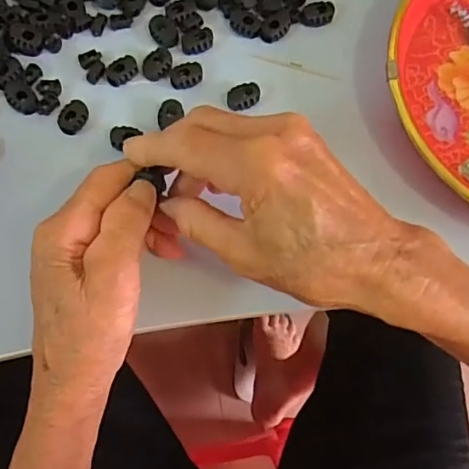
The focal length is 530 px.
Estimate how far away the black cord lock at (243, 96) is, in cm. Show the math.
Opposite edges: (226, 96), (260, 96)
Physical span ~ 2.2 cm
Span in pixels = 260 - 226 = 34 px
Distance from the camera = focal length * physical span / span in pixels = 530 * 2.2 / 34 = 34.3 cm
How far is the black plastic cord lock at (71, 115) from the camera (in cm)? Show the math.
Opposite edges: (83, 102), (62, 132)
Physical span ~ 2.3 cm
Span in pixels = sqrt((83 - 62)**2 + (132 - 102)**2) = 37 px
Distance from the camera = focal length * physical span / span in pixels = 530 * 2.3 / 37 = 32.9 cm
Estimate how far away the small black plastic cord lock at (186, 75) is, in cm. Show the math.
Opposite edges: (169, 75), (203, 75)
Physical span ~ 2.2 cm
Span in pixels = 203 - 169 = 34 px
Distance from the camera = focal length * physical span / span in pixels = 530 * 2.2 / 34 = 34.3 cm
